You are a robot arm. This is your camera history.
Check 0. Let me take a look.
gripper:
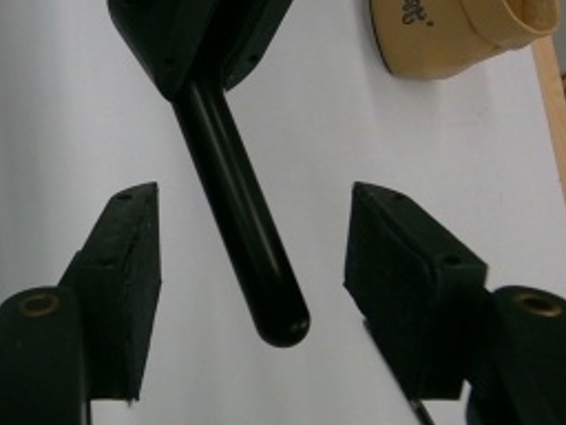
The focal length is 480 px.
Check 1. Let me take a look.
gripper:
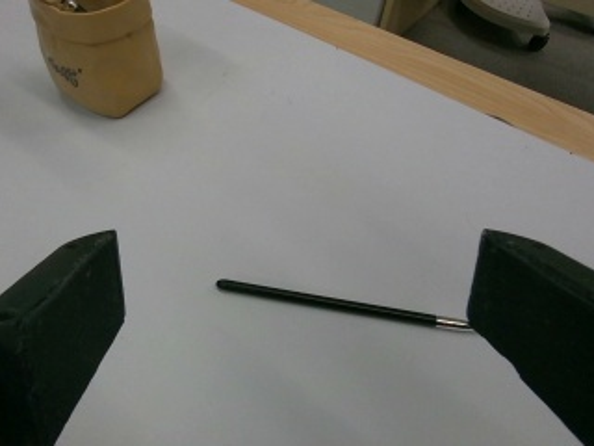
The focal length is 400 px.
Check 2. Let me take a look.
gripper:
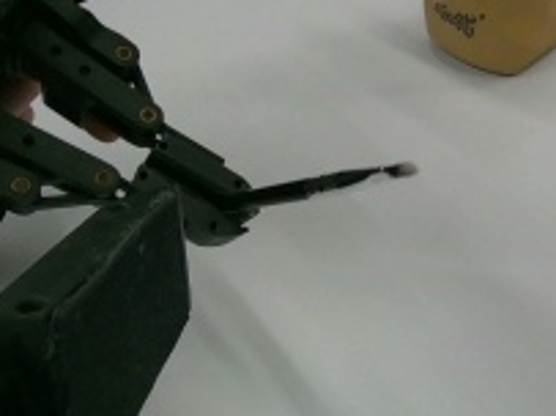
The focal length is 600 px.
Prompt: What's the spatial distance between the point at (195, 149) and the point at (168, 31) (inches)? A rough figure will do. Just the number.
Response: 11

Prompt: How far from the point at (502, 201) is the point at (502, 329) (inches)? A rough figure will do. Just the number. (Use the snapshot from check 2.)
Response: 3

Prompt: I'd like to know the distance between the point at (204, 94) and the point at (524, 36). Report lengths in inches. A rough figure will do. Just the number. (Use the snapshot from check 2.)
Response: 8

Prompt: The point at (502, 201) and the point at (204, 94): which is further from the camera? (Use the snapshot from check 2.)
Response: point at (204, 94)

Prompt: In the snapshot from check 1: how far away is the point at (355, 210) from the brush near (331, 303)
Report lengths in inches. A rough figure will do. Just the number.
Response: 3

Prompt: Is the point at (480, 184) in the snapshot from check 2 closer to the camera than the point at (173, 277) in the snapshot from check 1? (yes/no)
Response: No.

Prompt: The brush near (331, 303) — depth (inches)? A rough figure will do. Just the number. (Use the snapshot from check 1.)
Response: 8

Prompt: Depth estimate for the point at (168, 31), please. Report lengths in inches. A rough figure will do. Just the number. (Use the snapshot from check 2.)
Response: 18

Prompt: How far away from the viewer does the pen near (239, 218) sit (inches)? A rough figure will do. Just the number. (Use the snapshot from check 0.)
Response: 4

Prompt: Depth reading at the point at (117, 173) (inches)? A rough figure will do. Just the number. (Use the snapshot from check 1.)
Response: 10

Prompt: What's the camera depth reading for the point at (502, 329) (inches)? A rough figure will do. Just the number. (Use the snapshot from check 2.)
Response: 9

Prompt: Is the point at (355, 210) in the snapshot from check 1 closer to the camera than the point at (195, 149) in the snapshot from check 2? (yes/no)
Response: No.

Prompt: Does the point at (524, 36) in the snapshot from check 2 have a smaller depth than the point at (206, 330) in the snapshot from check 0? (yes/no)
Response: No.

